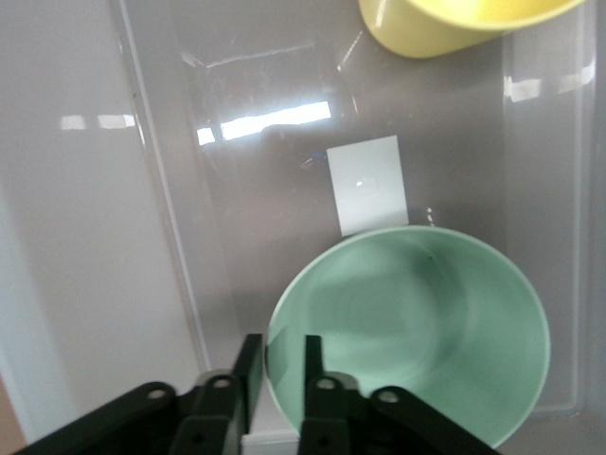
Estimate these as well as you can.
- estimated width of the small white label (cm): 3.6
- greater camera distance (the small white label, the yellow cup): small white label
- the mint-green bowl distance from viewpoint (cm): 20.4
